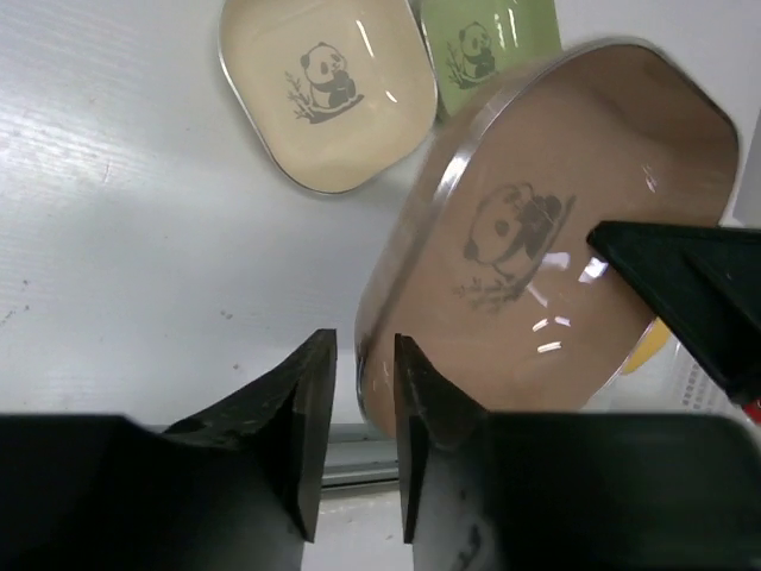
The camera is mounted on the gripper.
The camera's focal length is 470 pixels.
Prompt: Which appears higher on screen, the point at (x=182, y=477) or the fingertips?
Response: The fingertips.

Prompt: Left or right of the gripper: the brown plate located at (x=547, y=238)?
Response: Right.

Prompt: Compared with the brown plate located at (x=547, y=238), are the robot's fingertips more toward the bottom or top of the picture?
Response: Bottom.

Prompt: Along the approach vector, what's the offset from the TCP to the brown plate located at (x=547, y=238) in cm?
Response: 6.7 cm.

